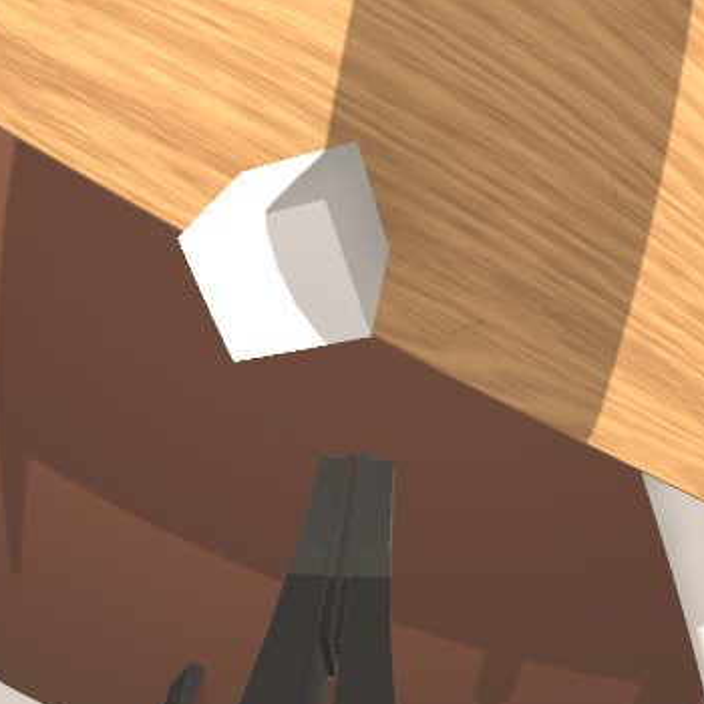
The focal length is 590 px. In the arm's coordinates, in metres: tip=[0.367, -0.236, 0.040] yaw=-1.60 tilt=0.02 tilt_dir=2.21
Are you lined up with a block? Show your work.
Block: pixel (290, 254)
Where the gripper would land: (391, 284)
Offset right in the image ≈ -0.014 m
Offset up in the image ≈ 0.026 m
Image right, in the arm's axes = (cos(yaw), sin(yaw)) = (cos(-1.60), sin(-1.60)) = (-0.029, -1.000)
Image up, in the arm's axes = (-sin(yaw), cos(yaw)) = (1.000, -0.029)
Move = offset right × image right + offset up × image up = -0.014 × (-0.029, -1.000) + 0.026 × (1.000, -0.029) = (0.026, 0.013) m
Goal = tip + move = (0.367, -0.236) + (0.026, 0.013) = (0.393, -0.223) m
Distance to move = √(0.026² + 0.013²) = 0.029 m
Lined up (within 0.02 m)? 0.029 ≥ 0.02, so no
